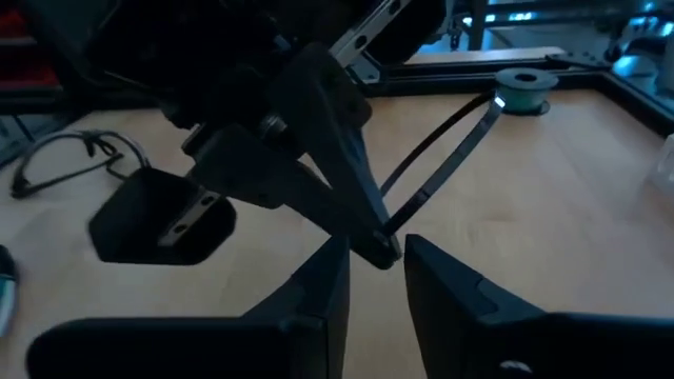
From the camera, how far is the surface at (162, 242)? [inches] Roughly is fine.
I'd estimate 6 inches.
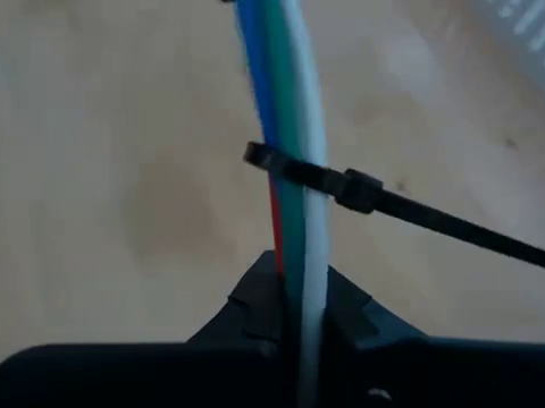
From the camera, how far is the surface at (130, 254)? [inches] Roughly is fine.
I'd estimate 7 inches.
